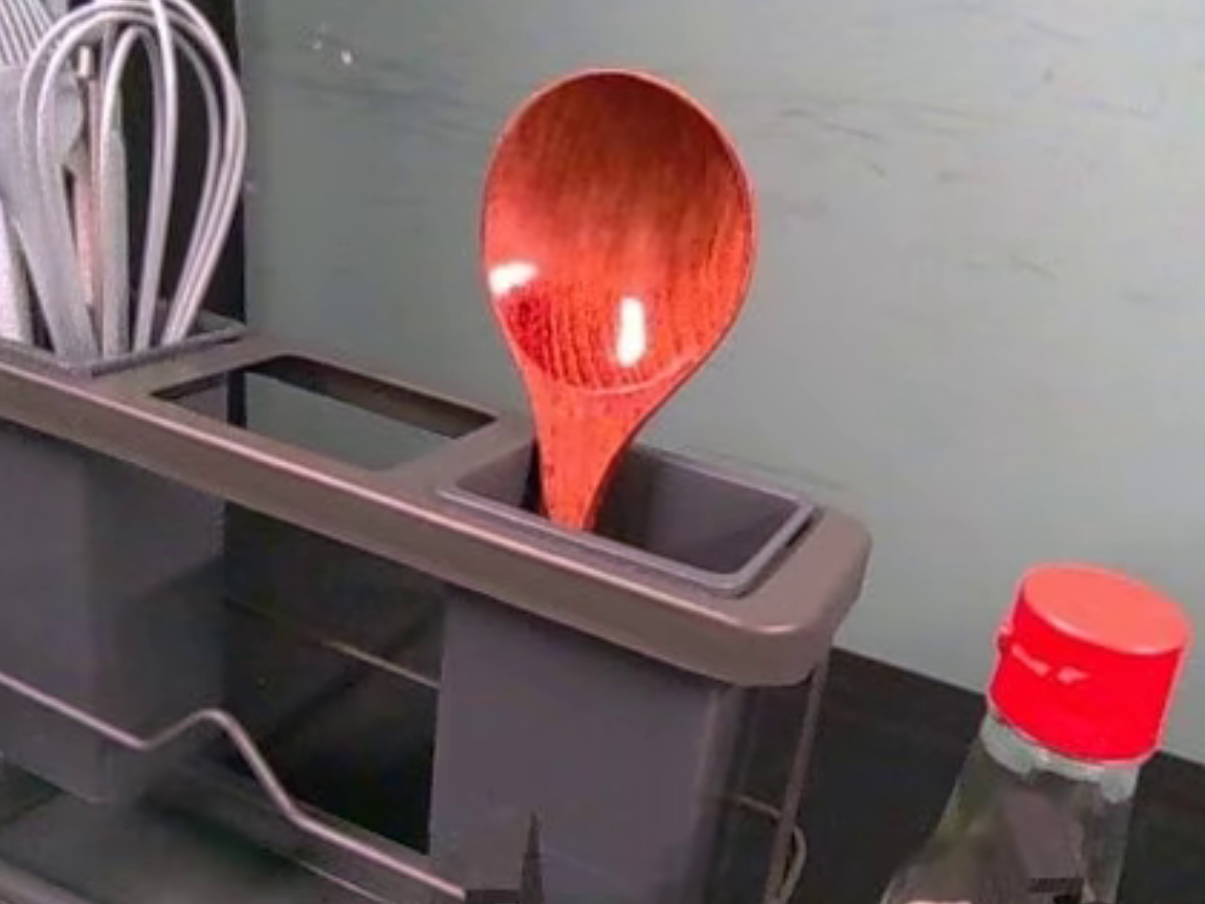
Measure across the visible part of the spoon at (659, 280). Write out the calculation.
True size ≈ 5.6 cm
Edges: (498, 321), (754, 257)
Size in the image = sqrt((754 - 498)^2 + (321 - 257)^2) = 264 px
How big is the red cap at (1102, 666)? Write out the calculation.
True size ≈ 2.8 cm
Edges: (1000, 636), (1170, 687)
Size in the image = sqrt((1170 - 1000)^2 + (687 - 636)^2) = 177 px
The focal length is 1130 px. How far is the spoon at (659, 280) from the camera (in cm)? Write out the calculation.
Depth = focal length * true size / size in the image = 1130 * 5.6 / 264 = 24.0 cm
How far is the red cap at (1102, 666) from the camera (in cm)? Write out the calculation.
Depth = focal length * true size / size in the image = 1130 * 2.8 / 177 = 17.9 cm
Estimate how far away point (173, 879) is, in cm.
31.0
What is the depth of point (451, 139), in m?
0.835
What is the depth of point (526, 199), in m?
0.240
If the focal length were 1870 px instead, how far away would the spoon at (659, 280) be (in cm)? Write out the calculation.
Depth = focal length * true size / size in the image = 1870 * 5.6 / 264 = 39.7 cm
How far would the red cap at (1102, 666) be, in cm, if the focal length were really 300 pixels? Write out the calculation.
Depth = focal length * true size / size in the image = 300 * 2.8 / 177 = 4.7 cm
